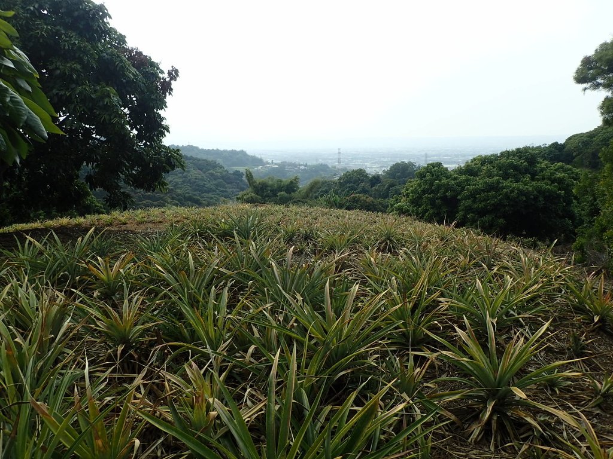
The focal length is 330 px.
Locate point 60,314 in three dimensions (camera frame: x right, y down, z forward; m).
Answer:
(-1.48, 0.51, 2.01)

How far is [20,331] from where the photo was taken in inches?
80.0

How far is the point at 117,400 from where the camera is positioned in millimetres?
1361

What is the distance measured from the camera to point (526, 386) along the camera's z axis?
177 cm

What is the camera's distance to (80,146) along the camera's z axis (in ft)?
19.0

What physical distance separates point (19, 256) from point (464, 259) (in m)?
4.41

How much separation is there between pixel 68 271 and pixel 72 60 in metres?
4.10

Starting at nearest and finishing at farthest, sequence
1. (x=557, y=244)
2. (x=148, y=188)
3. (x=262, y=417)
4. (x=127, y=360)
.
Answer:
1. (x=262, y=417)
2. (x=127, y=360)
3. (x=148, y=188)
4. (x=557, y=244)

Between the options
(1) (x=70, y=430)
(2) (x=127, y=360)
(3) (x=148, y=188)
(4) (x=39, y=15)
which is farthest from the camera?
(3) (x=148, y=188)

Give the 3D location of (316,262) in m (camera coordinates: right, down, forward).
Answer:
(0.09, 0.31, 3.12)

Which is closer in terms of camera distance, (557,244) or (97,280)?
(97,280)

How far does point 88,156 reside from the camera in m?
5.83

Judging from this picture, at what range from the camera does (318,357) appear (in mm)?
1699

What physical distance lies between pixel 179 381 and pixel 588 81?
2415 cm

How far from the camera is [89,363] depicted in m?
1.97

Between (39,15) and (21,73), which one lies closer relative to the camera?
(21,73)

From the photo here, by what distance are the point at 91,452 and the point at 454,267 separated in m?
3.26

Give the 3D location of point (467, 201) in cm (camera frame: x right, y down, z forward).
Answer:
(665, -117, 1377)

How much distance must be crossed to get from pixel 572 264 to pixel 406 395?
126 inches

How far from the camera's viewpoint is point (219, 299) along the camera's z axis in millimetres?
2426

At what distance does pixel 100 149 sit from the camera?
5945 millimetres

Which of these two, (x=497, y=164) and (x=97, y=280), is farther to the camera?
(x=497, y=164)

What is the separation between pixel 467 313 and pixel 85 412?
2.36m
